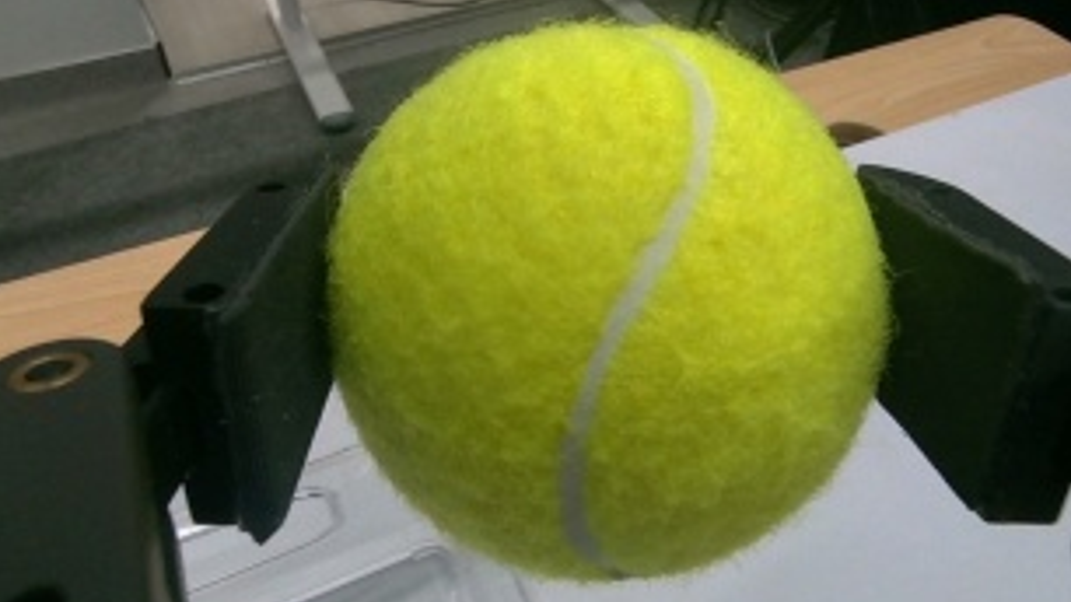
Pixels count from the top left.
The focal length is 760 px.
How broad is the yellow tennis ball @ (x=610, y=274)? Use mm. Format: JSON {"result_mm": 68}
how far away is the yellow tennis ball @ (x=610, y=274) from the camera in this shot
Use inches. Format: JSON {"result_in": 3.0}
